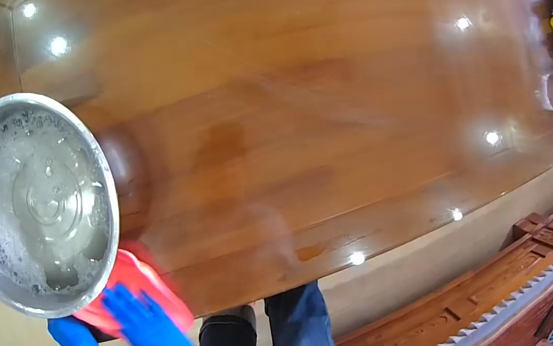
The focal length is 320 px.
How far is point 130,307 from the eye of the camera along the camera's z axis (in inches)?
16.02

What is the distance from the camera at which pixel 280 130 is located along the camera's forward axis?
0.445 meters

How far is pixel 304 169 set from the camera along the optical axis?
0.460m

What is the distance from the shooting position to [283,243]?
46.2 centimetres

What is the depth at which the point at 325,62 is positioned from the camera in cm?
45.1

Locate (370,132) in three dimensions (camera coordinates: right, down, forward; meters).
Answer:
(0.148, -0.065, 0.484)

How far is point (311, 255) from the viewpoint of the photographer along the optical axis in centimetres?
46.9

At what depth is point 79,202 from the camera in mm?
376

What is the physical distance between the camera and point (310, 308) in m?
0.688

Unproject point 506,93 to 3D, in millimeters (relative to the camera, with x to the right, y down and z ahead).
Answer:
(2045, -759, 2231)

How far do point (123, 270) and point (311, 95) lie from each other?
1.225 feet

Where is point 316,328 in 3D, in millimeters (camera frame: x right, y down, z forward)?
(89, 335, 623)

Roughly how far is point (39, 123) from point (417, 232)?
23.56 inches

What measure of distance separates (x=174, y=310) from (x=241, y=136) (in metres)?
0.274

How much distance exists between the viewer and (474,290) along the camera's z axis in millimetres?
949
